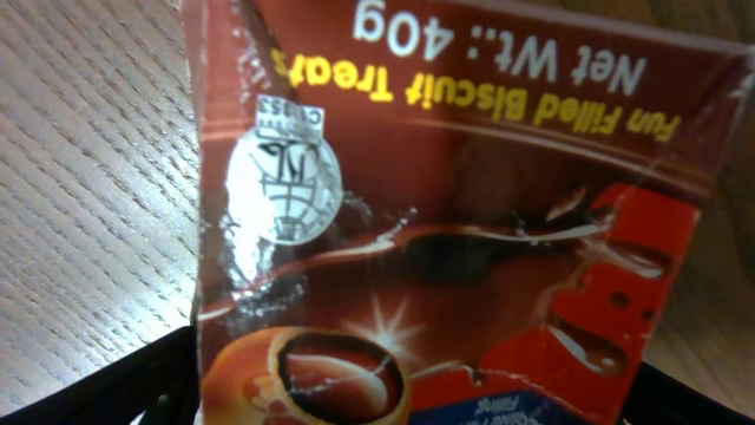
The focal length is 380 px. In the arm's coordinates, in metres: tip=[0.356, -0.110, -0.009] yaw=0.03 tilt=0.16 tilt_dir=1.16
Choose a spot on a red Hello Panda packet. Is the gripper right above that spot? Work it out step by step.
Red Hello Panda packet: pixel (465, 146)
Where the gripper would land: (376, 339)
Gap right in the image ≈ 0.008 m
Gap up in the image ≈ 0.056 m
Image right, in the arm's axes = (cos(yaw), sin(yaw)) = (cos(0.03), sin(0.03)) = (1.000, 0.030)
Image up, in the arm's axes = (-sin(yaw), cos(yaw)) = (-0.030, 1.000)
Move = gap right × image right + gap up × image up = 0.008 × (1.000, 0.030) + 0.056 × (-0.030, 1.000) = (0.006, 0.056) m
New position = tip + move = (0.356, -0.110) + (0.006, 0.056) = (0.362, -0.054) m
Distance to move = √(0.006² + 0.056²) = 0.056 m
Lined up (within 0.02 m)? 0.056 ≥ 0.02, so no
